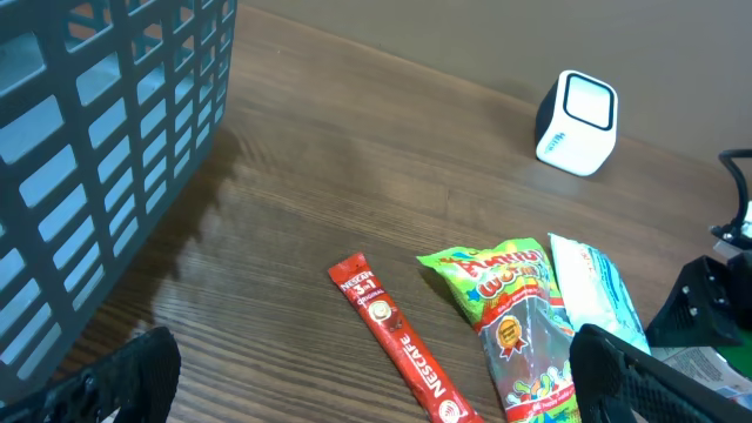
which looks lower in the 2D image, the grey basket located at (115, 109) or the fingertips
The fingertips.
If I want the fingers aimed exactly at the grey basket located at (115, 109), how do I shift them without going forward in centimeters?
12.2 centimeters to the left, 3.7 centimeters up.
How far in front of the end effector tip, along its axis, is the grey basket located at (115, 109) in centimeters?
Approx. 11.0 centimeters.
